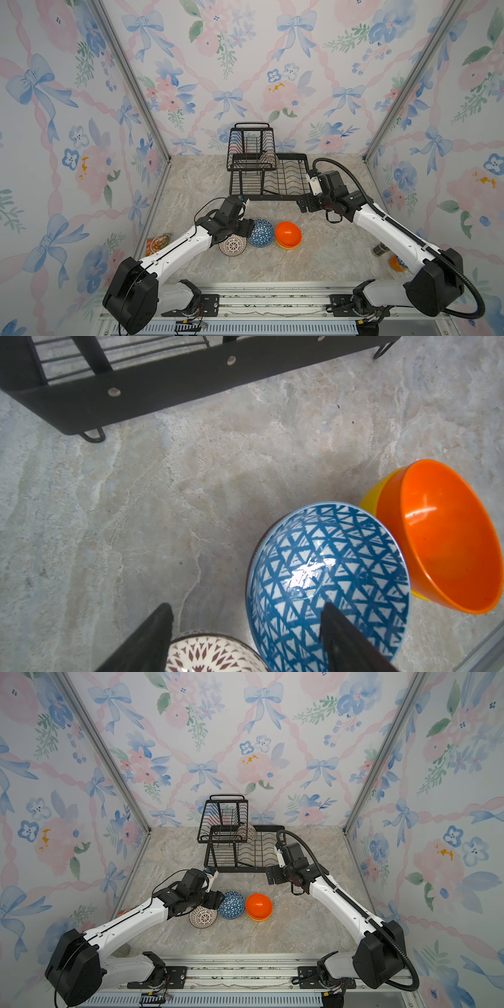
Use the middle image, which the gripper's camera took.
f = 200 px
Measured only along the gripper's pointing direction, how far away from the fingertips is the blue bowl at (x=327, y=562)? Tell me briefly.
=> 7.3cm or so.
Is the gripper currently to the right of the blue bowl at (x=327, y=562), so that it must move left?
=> No.
